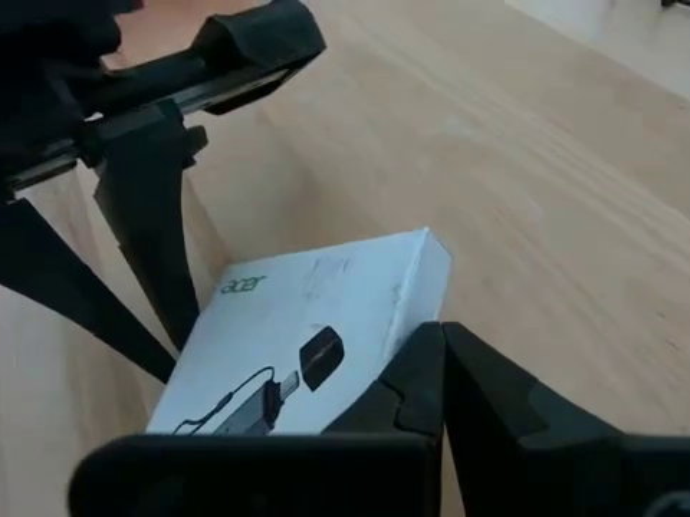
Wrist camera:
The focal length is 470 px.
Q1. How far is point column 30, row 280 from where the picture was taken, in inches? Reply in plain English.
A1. In this image, the depth of point column 30, row 280 is roughly 5.4 inches.

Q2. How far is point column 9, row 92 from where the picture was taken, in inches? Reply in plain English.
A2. In this image, the depth of point column 9, row 92 is roughly 5.0 inches.

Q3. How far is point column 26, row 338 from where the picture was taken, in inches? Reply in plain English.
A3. In this image, the depth of point column 26, row 338 is roughly 8.5 inches.

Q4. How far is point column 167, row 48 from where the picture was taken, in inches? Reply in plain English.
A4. In this image, the depth of point column 167, row 48 is roughly 12.8 inches.

